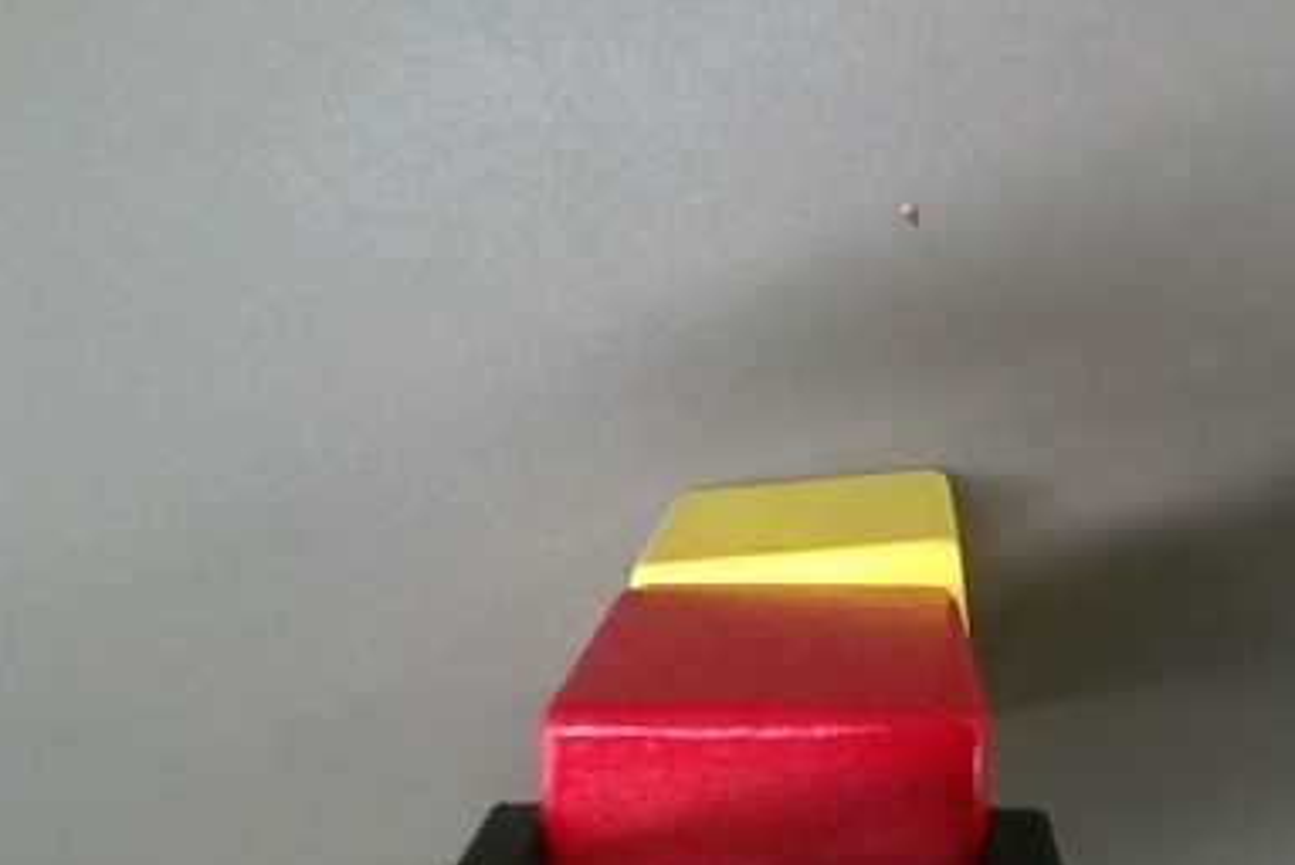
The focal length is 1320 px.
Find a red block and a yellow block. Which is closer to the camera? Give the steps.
Red block: at (764, 754), depth ≈ 14.8 cm
Yellow block: at (862, 527), depth ≈ 21.0 cm
Compare the depths: 14.8 < 21.0
Closer: red block
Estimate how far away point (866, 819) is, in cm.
14.9
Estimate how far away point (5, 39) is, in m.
0.231
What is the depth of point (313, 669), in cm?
25.0
